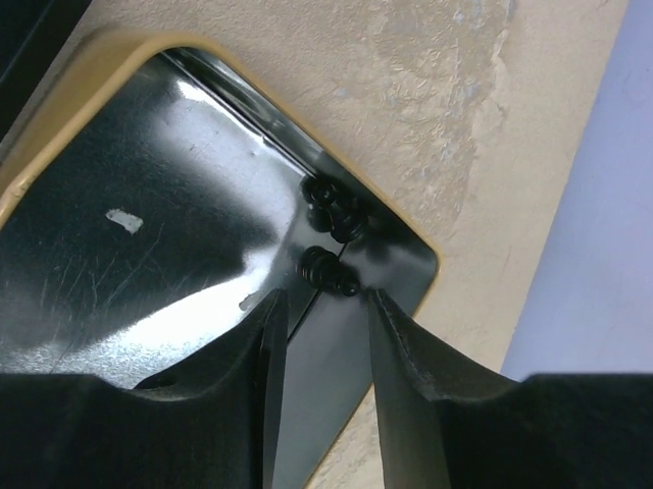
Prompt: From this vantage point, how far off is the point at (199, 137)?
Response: 5.3 in

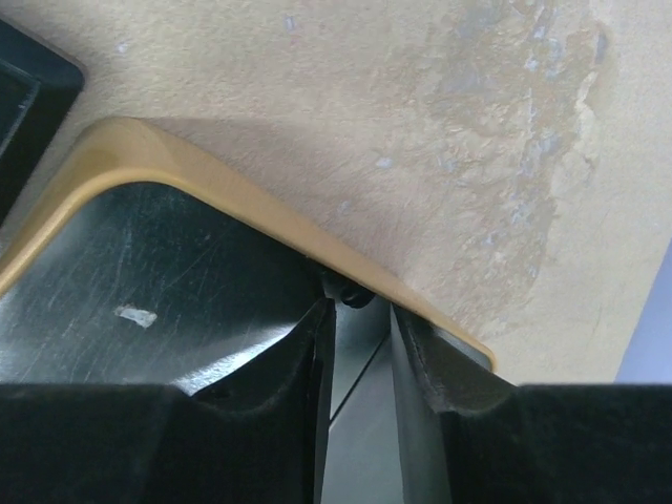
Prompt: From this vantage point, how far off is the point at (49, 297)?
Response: 4.5 in

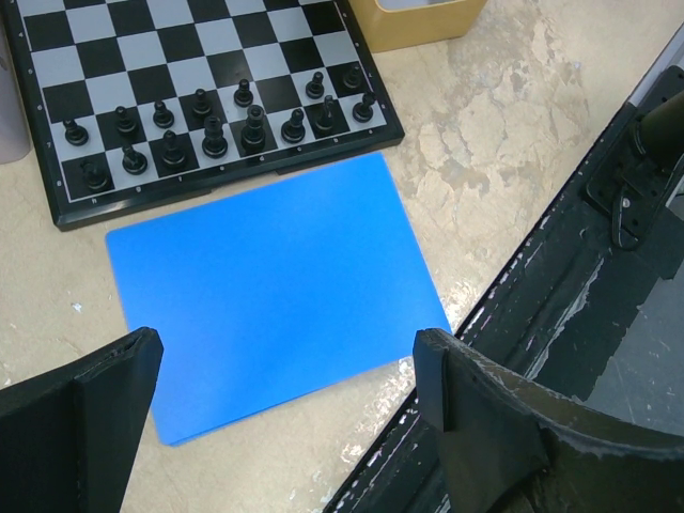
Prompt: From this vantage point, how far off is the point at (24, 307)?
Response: 12.0 in

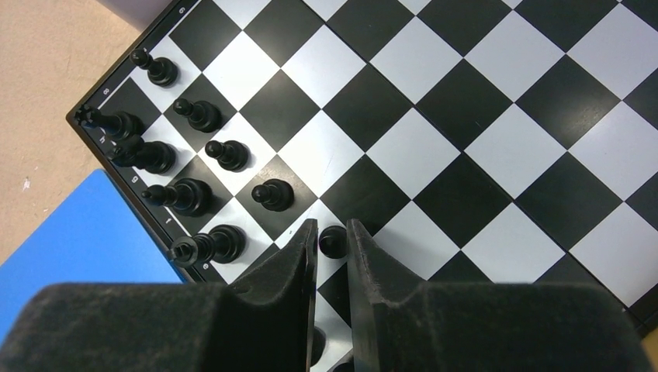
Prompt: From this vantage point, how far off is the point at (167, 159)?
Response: 6.9 in

